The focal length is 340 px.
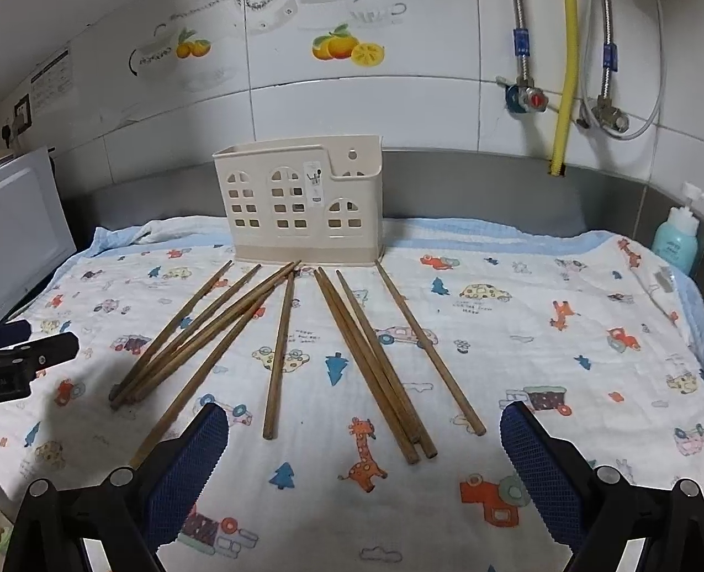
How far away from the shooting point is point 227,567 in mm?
130

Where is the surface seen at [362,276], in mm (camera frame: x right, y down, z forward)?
(12, -11, 379)

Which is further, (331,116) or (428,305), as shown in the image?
(331,116)

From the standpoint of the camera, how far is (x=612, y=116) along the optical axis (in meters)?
0.31

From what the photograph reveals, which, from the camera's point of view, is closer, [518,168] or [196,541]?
[196,541]

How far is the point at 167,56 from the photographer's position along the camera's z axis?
15.99 inches

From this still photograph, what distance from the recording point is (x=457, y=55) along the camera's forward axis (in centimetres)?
37.8

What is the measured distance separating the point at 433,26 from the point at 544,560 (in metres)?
0.56

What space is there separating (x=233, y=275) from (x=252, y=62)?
0.32 metres

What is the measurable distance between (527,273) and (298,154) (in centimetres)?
29.0

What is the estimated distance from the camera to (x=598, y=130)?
0.39m

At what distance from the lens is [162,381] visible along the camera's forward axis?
25.7 centimetres

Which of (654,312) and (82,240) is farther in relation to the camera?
(82,240)

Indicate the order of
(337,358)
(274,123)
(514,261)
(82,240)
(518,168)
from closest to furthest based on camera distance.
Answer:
(337,358)
(514,261)
(518,168)
(274,123)
(82,240)

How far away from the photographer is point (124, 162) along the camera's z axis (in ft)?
1.69

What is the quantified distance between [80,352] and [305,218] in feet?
1.01

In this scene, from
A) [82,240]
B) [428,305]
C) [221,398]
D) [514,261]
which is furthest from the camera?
[82,240]

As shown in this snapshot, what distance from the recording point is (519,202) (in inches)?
17.88

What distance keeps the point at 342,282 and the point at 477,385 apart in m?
0.18

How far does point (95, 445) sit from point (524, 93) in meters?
0.58

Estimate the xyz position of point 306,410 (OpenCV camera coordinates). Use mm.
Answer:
(-33, 88, 229)

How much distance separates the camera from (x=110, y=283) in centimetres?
41.9

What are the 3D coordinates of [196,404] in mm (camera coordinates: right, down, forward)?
(-123, 91, 236)
